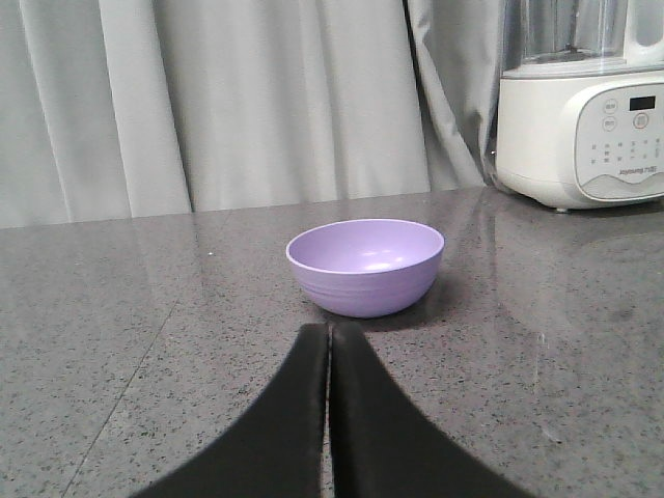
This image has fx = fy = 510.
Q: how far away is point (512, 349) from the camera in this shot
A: Around 14.9 inches
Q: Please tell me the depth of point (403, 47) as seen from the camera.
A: Around 30.1 inches
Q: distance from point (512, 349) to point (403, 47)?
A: Around 20.7 inches
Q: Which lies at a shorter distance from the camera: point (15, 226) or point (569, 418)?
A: Point (569, 418)
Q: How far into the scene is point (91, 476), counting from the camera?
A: Around 11.4 inches
